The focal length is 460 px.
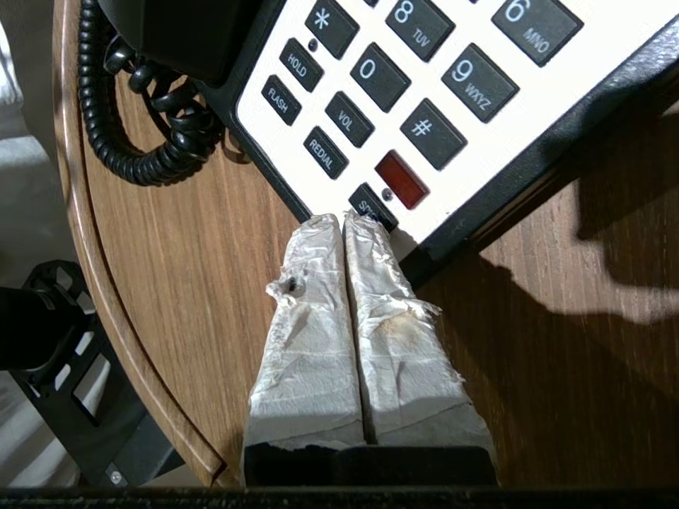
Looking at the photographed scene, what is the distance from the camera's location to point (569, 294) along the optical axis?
0.137 metres

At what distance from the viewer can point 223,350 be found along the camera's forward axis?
224 mm

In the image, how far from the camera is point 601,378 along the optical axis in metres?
0.137

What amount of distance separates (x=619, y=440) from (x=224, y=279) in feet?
0.536

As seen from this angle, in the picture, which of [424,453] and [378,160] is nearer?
[424,453]

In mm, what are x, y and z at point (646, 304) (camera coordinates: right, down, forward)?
(82, 13, 128)

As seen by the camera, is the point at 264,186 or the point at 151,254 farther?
the point at 151,254

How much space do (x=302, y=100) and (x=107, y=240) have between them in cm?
18.6

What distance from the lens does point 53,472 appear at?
813mm

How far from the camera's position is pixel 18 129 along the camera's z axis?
0.419 meters

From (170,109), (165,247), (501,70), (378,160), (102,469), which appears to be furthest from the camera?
(102,469)

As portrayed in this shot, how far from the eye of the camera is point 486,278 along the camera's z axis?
150mm

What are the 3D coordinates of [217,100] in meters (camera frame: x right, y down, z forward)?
(-0.043, -0.054, 0.157)

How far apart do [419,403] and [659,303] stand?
0.086 meters

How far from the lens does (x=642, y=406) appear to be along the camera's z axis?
0.132 metres

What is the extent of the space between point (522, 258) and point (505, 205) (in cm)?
4.2

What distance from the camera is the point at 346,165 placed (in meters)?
0.130

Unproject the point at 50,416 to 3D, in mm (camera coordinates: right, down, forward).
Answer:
(-323, 181, 480)

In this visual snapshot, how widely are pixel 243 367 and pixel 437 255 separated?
135 mm

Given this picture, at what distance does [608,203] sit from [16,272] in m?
0.618

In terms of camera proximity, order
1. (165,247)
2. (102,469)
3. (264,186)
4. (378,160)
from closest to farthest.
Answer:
(378,160), (264,186), (165,247), (102,469)

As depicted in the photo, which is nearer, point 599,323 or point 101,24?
point 599,323

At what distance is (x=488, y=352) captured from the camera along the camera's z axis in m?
0.155
